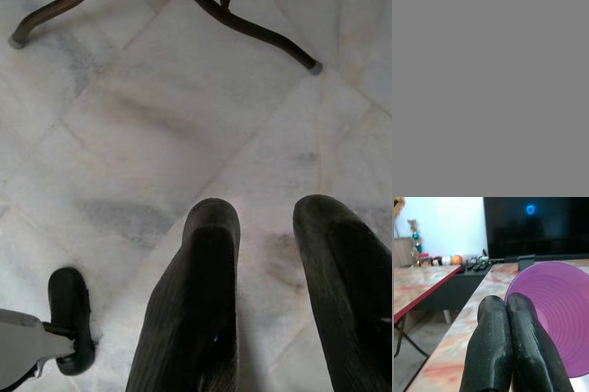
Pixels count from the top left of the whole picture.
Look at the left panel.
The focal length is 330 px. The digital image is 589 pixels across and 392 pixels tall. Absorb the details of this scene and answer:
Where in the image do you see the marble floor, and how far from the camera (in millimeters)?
(118, 123), 672 millimeters

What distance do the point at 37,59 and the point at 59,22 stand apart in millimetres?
91

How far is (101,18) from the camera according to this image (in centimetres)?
69.4

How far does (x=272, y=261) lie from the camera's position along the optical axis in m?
0.635

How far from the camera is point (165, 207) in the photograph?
65.3 cm

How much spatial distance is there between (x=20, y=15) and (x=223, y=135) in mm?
499

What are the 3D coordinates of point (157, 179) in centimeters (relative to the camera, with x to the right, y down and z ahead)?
(-7.6, -3.3, 65.8)

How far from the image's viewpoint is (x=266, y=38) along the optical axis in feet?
1.849

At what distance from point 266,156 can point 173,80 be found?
0.247 metres

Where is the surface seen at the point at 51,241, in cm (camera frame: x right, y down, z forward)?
(-28.1, 8.8, 66.0)

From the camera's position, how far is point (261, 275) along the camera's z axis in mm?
634

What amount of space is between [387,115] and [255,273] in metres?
0.423

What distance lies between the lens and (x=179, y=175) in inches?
25.84

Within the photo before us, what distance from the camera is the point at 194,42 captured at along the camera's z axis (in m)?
0.677

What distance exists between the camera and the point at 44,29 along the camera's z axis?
2.296ft
